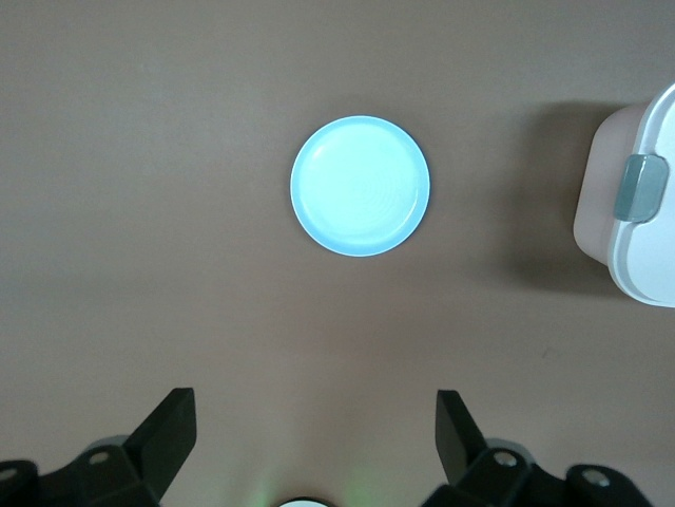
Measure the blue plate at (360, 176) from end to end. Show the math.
Physical size ≈ 18.5 cm
Opposite edges: (360, 116), (360, 256)
Size in the image = 256 − 116 = 140 px
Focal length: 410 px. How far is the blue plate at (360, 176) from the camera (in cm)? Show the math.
Distance from the camera = focal length × physical size / size in the image = 410 × 18.5 / 140 = 54.2 cm
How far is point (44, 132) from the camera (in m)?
0.564
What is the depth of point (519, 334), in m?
0.603
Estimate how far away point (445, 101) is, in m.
0.530
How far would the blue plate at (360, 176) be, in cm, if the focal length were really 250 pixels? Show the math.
Distance from the camera = focal length × physical size / size in the image = 250 × 18.5 / 140 = 33.0 cm
